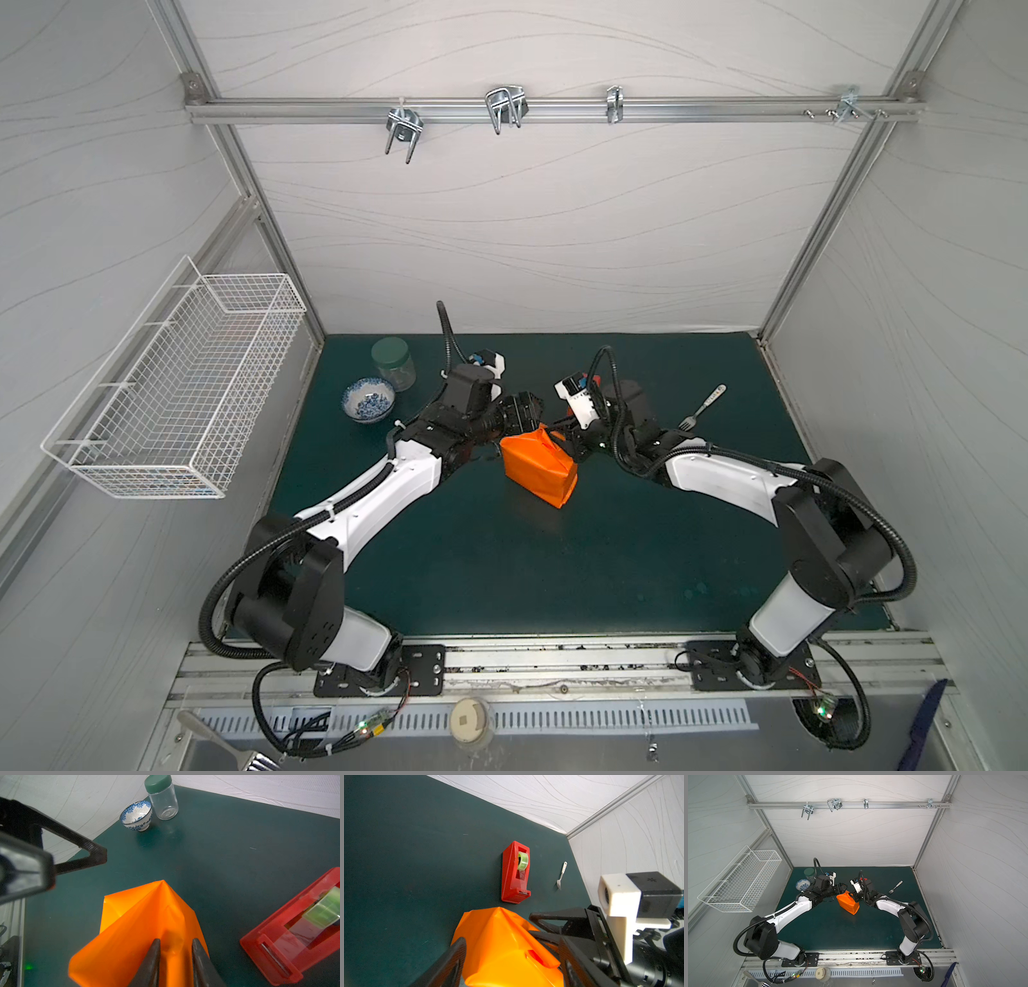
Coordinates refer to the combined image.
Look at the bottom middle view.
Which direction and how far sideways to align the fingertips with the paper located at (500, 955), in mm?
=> left 12 mm
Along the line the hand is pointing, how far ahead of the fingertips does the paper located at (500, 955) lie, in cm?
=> ~2.1 cm
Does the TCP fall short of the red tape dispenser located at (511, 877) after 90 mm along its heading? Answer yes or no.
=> yes
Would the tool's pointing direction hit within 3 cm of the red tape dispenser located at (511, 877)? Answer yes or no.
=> no
